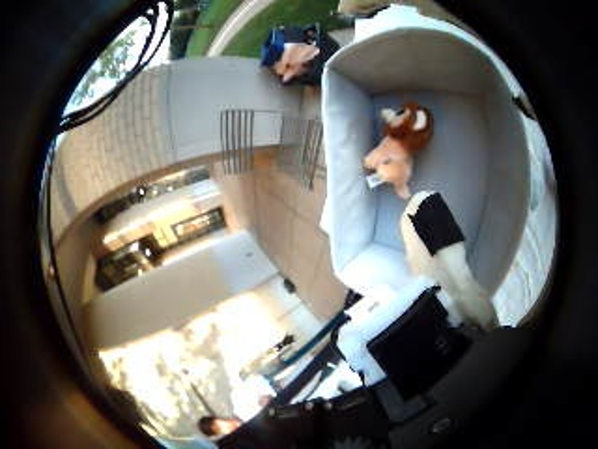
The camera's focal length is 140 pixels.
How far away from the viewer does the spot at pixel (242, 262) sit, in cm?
356.0 centimetres
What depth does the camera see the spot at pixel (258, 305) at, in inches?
108.5 inches
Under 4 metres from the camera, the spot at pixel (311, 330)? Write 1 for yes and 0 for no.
1
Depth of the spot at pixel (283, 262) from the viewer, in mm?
3049 millimetres
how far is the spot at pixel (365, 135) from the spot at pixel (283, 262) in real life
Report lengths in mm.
3072 millimetres
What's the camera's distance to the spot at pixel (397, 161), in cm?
16.3 centimetres
